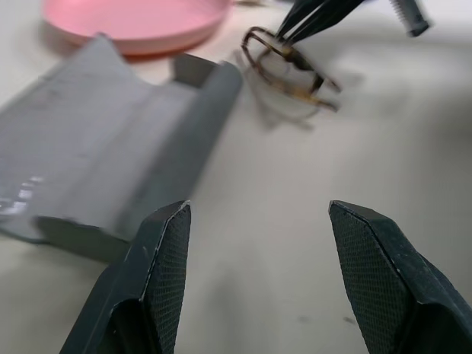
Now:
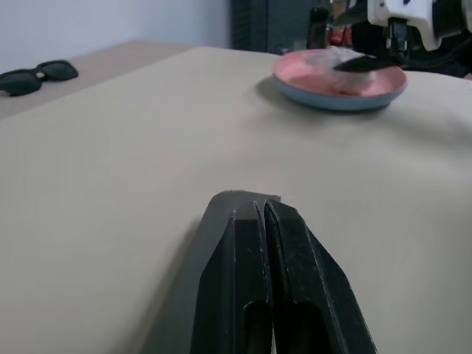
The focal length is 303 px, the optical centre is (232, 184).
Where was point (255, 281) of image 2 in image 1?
on the gripper
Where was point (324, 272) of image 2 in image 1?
on the gripper
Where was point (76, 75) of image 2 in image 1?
out of view
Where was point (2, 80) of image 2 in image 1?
out of view
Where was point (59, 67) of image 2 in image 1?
out of view
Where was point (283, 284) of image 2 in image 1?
on the gripper
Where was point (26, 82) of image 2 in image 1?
out of view
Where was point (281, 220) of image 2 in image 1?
on the gripper
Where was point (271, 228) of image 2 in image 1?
on the gripper
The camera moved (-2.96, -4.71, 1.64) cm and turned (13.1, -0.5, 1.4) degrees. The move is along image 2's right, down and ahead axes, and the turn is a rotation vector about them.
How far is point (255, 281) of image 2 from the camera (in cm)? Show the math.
In image 1: it moves with the camera, so can't triangulate
Depth by eye ≈ 6.0 cm
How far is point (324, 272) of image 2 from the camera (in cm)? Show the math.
In image 1: it moves with the camera, so can't triangulate
Depth by eye ≈ 6.4 cm
